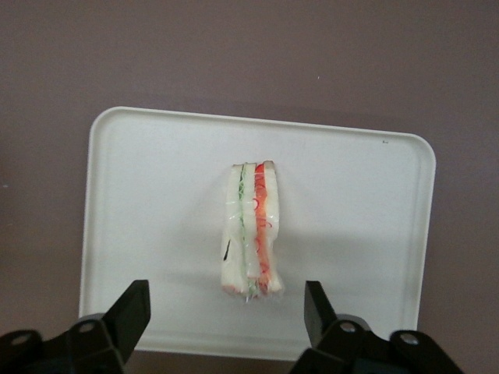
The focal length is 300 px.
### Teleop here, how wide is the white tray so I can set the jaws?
I'd estimate 26.0 cm.

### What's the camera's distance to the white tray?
It's 32.9 cm away.

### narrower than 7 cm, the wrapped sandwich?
yep

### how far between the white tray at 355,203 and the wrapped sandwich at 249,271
It's about 14.5 cm.

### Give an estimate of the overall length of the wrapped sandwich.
My estimate is 12.9 cm.

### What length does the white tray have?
Probably 37.0 cm.

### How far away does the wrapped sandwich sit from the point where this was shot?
Roughly 26.2 cm from the viewpoint.

